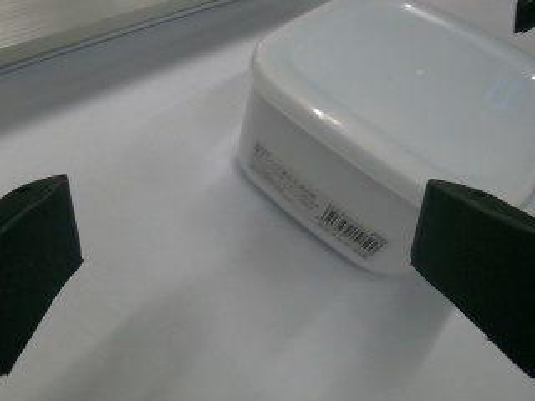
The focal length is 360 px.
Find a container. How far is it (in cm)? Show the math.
Location: (366, 127)
Edge pixels: (252, 59), (524, 203)
Size in the image = sqrt((524 - 252)^2 + (203 - 59)^2) = 308 px
Physical size: about 10.9 cm
Distance = focal length * physical size / size in the image = 360 * 10.9 / 308 = 12.7 cm
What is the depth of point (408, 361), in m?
0.145
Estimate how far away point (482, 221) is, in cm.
7.3
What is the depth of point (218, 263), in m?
0.157
